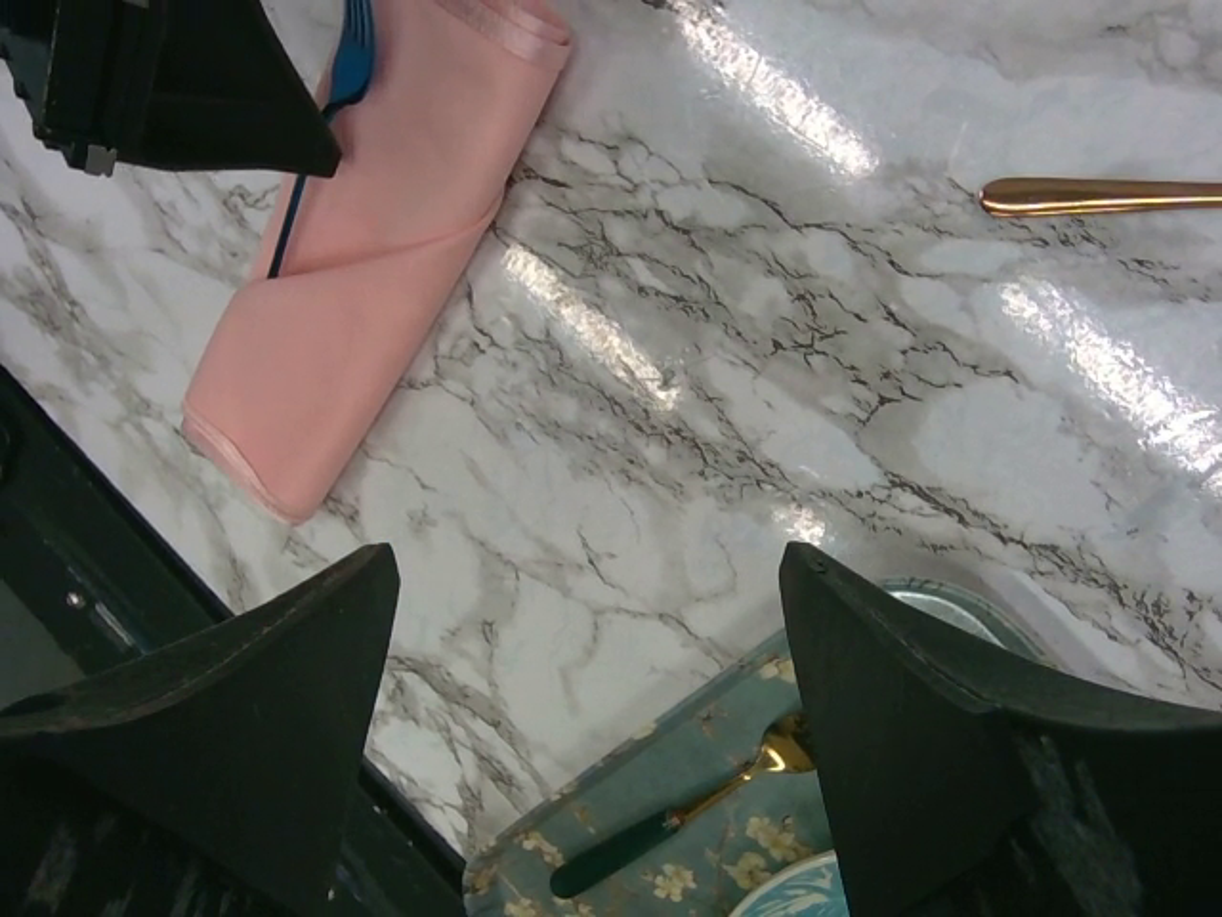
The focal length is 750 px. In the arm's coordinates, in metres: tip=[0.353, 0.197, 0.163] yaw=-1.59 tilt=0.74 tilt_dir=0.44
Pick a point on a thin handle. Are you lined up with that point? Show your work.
Thin handle: pixel (1007, 195)
Spot straight below the gripper: (746, 434)
Offset right in the picture ≈ 0.081 m
Offset up in the picture ≈ 0.081 m
Picture right, in the arm's axes = (cos(yaw), sin(yaw)) = (cos(-1.59), sin(-1.59)) = (-0.019, -1.000)
Picture up, in the arm's axes = (-sin(yaw), cos(yaw)) = (1.000, -0.019)
Move = offset right × picture right + offset up × picture up = 0.081 × (-0.019, -1.000) + 0.081 × (1.000, -0.019) = (0.079, -0.083) m
Target = tip + move = (0.353, 0.197) + (0.079, -0.083) = (0.432, 0.114) m
Length of the move = √(0.079² + (-0.083)²) = 0.115 m
Lined up (within 0.02 m)? 0.115 ≥ 0.02, so no
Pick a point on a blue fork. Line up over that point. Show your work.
Blue fork: pixel (354, 56)
Spot straight below the gripper: (746, 434)
Offset right in the picture ≈ -0.141 m
Offset up in the picture ≈ 0.138 m
Picture right, in the arm's axes = (cos(yaw), sin(yaw)) = (cos(-1.59), sin(-1.59)) = (-0.019, -1.000)
Picture up, in the arm's axes = (-sin(yaw), cos(yaw)) = (1.000, -0.019)
Move = offset right × picture right + offset up × picture up = -0.141 × (-0.019, -1.000) + 0.138 × (1.000, -0.019) = (0.141, 0.138) m
Target = tip + move = (0.353, 0.197) + (0.141, 0.138) = (0.494, 0.335) m
Length of the move = √(0.141² + 0.138²) = 0.197 m
Lined up already (within 0.02 m)? 0.197 ≥ 0.02, so no
